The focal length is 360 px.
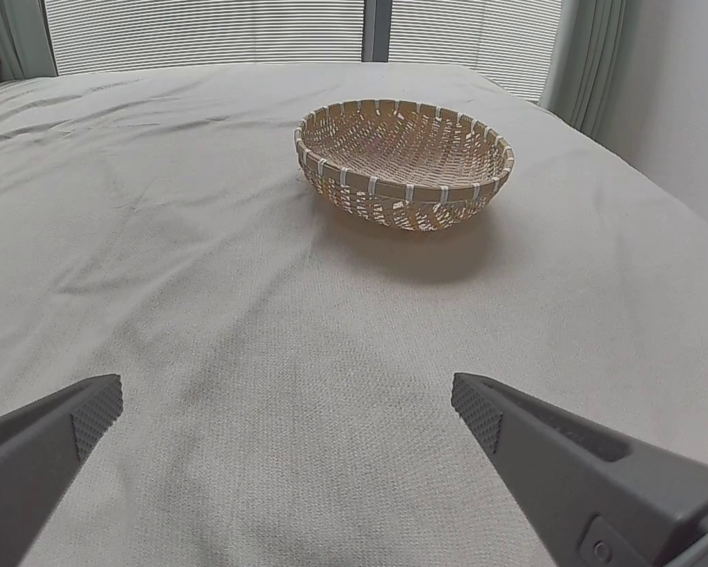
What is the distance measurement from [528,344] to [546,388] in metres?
0.044

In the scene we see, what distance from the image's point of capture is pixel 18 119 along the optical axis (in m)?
0.588

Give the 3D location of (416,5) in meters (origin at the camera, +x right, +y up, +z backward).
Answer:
(0.287, 1.026, -1.113)

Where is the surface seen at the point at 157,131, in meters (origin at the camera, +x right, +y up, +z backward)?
(-0.371, 0.280, -0.568)

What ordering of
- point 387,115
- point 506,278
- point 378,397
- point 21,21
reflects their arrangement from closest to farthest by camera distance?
point 378,397 < point 506,278 < point 387,115 < point 21,21

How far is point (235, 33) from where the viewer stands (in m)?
1.118

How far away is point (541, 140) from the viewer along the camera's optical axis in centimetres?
68.3

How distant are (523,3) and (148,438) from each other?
1750 millimetres

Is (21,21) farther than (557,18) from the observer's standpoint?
No

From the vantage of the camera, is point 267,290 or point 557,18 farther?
point 557,18

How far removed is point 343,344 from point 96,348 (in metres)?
0.206

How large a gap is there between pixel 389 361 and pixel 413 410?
4.2 cm

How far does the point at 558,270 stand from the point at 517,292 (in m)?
0.074

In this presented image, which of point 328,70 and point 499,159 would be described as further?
point 328,70

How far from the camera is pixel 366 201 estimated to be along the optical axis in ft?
1.194

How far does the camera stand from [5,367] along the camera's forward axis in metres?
0.221

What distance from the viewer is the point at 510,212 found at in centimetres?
46.3

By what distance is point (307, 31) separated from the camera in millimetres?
1178

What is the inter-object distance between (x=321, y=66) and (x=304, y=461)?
1.191 metres

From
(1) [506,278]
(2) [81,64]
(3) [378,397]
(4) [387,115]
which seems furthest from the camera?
(2) [81,64]

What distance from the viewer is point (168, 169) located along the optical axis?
0.469 meters

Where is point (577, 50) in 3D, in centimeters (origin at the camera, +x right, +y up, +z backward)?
(97.0, 87.6, -117.5)

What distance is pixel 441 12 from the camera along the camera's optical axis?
1142 millimetres
